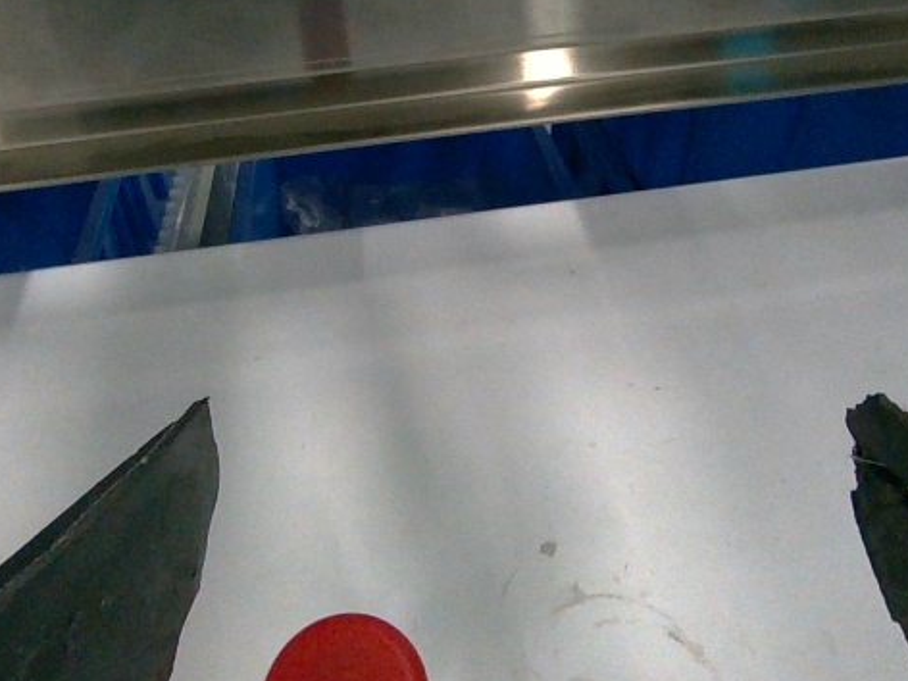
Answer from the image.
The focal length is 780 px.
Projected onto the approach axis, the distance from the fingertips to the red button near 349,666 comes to 28 mm.
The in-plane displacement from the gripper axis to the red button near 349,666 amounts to 33 mm to the left and 90 mm down.
